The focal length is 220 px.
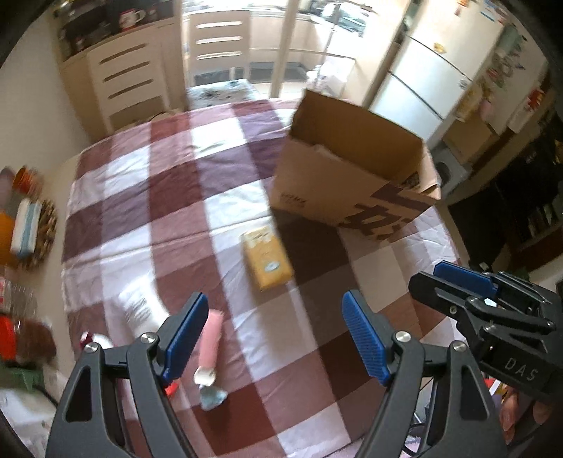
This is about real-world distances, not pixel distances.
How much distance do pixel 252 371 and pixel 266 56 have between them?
208.8 cm

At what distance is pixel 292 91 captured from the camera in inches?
70.17

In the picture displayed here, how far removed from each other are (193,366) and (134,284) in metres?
0.149

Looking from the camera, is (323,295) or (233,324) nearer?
(233,324)

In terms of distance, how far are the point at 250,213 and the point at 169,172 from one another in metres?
0.188

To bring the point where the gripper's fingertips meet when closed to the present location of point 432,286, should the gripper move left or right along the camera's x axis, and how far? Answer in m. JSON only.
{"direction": "right", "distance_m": 0.097}

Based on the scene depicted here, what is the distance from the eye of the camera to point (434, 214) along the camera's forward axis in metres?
0.451

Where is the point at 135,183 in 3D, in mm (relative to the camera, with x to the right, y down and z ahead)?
(-279, -105, 358)

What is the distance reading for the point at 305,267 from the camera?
34.5cm

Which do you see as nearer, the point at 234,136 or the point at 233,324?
the point at 233,324

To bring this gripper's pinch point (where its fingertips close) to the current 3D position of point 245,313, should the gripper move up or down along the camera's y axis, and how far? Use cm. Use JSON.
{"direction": "down", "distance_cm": 7.9}

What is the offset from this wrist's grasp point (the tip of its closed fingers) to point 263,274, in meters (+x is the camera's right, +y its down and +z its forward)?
(-0.016, 0.016, 0.155)

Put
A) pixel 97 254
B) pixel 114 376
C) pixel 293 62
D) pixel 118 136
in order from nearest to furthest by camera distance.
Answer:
pixel 114 376 < pixel 97 254 < pixel 118 136 < pixel 293 62

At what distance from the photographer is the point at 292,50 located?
1139 millimetres

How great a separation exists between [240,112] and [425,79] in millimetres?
1355

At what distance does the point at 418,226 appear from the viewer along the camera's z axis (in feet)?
1.392

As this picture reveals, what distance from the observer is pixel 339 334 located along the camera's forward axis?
0.309 m

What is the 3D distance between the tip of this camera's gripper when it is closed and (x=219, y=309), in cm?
20.1

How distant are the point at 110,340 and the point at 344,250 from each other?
43.2 centimetres

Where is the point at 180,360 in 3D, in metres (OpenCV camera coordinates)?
(-0.040, 0.052, 0.074)

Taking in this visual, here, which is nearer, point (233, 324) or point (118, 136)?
point (233, 324)

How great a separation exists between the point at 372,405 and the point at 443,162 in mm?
1728

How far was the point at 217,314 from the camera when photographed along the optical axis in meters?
0.277

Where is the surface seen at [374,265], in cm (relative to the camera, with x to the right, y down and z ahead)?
(18.2, 5.4, 36.7)

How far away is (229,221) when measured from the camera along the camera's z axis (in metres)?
0.357

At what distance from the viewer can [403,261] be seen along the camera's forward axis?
38.0 centimetres

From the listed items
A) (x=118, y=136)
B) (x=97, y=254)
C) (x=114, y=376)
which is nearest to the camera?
(x=114, y=376)
